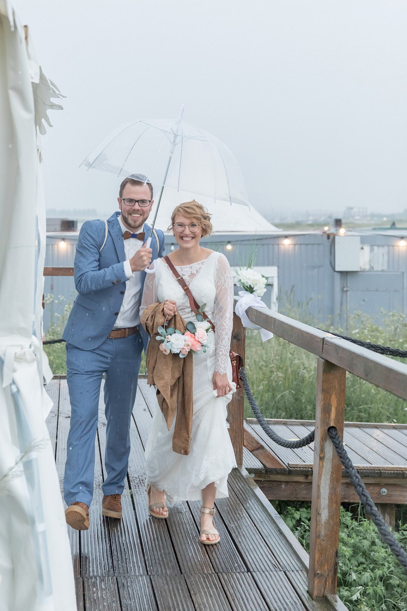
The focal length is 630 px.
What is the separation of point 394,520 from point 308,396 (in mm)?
1813

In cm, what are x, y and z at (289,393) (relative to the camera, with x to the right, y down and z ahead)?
(92, 94, 669)

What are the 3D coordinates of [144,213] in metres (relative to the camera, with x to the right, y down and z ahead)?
(-0.31, -0.49, 3.34)

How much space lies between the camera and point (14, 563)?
173 cm

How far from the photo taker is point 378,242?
68.8 ft

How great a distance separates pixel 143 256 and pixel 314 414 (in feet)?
13.1

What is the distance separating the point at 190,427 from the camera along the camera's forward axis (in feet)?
10.8

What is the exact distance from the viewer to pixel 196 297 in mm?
3332

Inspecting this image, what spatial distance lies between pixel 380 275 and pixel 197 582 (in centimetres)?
1915

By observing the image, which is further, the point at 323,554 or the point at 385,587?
the point at 385,587

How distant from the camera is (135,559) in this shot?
3061 millimetres

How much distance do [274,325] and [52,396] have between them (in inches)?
137

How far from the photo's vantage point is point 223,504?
3771 millimetres

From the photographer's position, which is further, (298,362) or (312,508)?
(298,362)

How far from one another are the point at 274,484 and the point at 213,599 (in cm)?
199

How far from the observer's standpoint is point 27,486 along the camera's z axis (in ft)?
5.75

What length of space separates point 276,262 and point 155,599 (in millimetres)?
17973

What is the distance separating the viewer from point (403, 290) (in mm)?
20984

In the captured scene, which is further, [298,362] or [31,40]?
[298,362]

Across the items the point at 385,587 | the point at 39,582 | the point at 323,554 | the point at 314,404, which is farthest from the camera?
the point at 314,404

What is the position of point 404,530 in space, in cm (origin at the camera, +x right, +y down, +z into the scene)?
(165, 185, 514)

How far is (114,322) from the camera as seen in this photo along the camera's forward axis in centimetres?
332

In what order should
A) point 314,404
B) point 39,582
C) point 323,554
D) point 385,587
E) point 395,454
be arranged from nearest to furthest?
1. point 39,582
2. point 323,554
3. point 385,587
4. point 395,454
5. point 314,404
